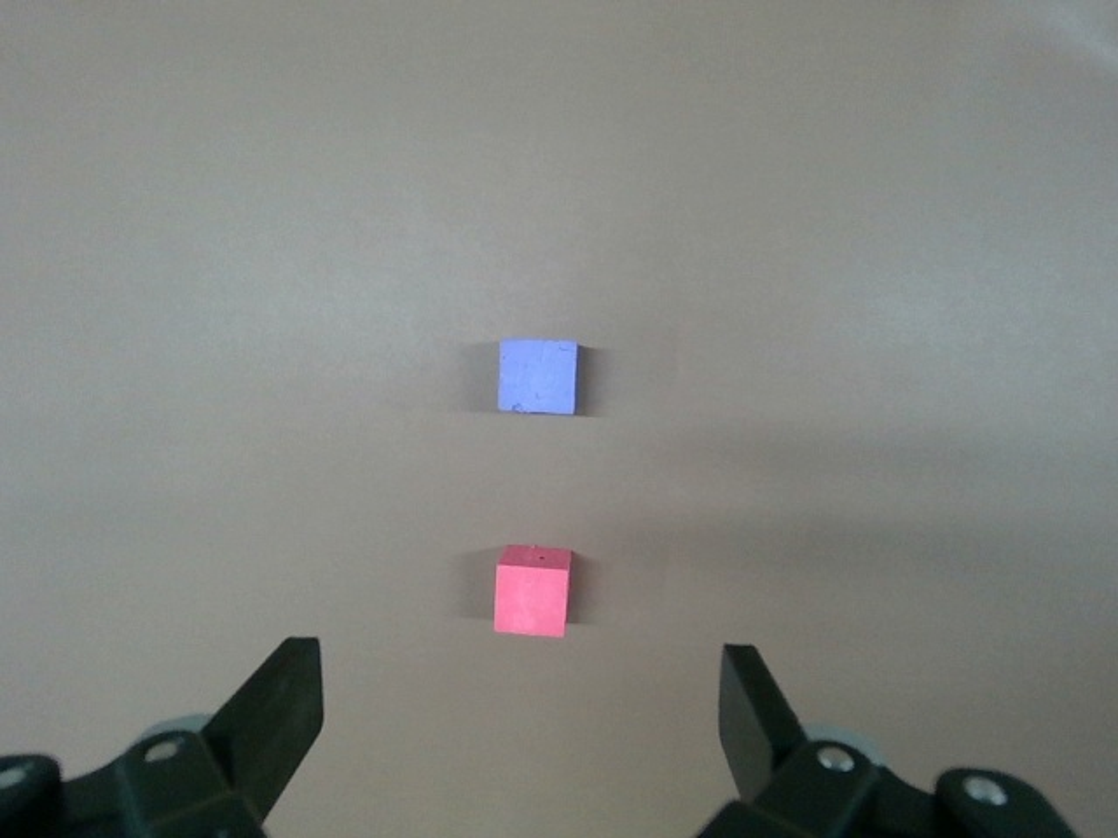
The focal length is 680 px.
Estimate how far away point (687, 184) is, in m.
0.585
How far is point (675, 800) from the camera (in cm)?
64.0
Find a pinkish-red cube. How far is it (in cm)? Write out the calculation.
Location: (533, 590)
Edges: (529, 636), (535, 547)
Size in the image = √((535 - 529)² + (636 - 547)²) = 89 px
Actual size ≈ 7.6 cm
Distance from the camera = focal length × actual size / size in the image = 680 × 7.6 / 89 = 58.1 cm
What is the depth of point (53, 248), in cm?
61.2
